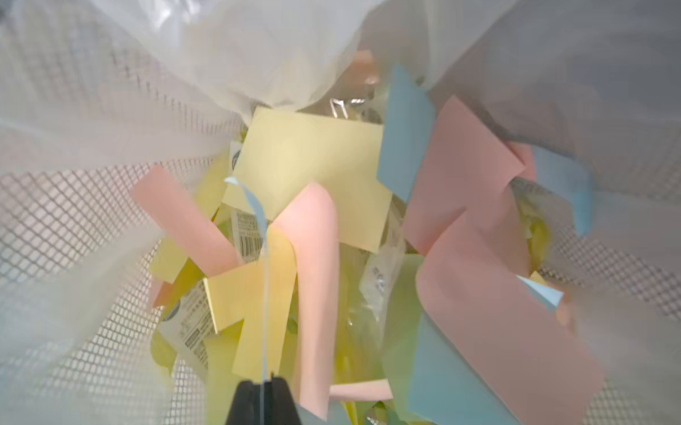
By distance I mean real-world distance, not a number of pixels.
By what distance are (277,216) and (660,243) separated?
0.431 feet

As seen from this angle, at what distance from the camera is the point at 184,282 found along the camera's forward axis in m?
0.166

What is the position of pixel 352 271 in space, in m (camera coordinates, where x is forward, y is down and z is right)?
(0.165, 0.022, 0.003)

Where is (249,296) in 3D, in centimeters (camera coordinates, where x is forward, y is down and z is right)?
(16.1, 3.3, -4.0)

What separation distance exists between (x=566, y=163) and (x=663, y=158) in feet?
0.158

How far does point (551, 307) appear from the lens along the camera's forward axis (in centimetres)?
18.8

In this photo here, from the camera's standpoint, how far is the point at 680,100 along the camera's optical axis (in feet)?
0.376

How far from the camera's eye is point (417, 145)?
0.581 ft

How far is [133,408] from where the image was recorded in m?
0.142

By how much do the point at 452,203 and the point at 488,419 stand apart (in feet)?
0.259

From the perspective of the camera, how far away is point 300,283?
156 mm

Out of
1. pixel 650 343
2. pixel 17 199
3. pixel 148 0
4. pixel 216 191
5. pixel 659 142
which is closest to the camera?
pixel 148 0

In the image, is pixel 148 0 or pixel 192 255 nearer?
pixel 148 0

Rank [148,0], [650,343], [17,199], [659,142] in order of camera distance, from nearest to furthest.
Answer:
[148,0] < [17,199] < [659,142] < [650,343]

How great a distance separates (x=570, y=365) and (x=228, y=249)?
14.2 cm

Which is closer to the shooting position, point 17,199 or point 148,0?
point 148,0

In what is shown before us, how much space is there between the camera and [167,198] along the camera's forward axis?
0.153 meters

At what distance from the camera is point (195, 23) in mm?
69

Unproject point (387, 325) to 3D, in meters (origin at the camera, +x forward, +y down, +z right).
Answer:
(0.167, 0.042, 0.017)

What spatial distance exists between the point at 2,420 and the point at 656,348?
7.87 inches

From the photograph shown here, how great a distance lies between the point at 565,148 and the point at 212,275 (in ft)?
0.512

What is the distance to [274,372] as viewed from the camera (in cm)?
15.2

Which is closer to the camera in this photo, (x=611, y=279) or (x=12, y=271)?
(x=12, y=271)
